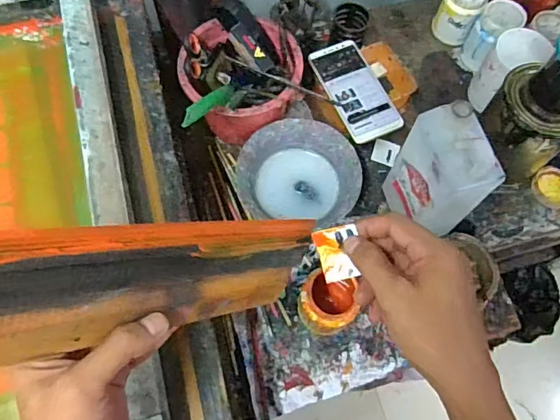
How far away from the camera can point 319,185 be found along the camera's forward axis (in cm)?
65.7

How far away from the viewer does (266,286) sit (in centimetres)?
40.8

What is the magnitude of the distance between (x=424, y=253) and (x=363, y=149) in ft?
1.29

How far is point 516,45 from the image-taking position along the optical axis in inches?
24.86

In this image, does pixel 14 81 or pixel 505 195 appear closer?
pixel 14 81

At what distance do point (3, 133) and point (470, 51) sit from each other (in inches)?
25.54

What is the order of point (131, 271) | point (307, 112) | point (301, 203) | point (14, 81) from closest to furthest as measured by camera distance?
1. point (131, 271)
2. point (14, 81)
3. point (301, 203)
4. point (307, 112)

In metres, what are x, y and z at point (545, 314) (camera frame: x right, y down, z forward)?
(0.687, 0.266, 1.255)

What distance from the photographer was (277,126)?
647 mm

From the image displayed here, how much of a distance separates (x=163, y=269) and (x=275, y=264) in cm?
11.1

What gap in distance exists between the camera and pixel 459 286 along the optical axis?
0.33 metres

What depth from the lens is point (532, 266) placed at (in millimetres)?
1306

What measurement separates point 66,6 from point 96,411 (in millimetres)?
437

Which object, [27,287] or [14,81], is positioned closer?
[27,287]

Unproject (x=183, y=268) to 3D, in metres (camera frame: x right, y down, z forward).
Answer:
(-0.063, 0.037, 0.328)

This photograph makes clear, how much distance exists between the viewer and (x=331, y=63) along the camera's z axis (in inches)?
26.80

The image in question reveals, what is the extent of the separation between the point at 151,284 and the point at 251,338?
30.9 centimetres

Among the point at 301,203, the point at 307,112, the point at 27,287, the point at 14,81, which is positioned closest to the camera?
the point at 27,287

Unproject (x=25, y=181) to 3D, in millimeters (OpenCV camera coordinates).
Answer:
(-257, -31, 503)

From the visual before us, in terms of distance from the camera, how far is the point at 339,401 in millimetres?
1283

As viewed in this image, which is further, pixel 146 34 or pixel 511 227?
pixel 511 227

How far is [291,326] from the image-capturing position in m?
0.61

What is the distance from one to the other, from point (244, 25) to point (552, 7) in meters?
0.48
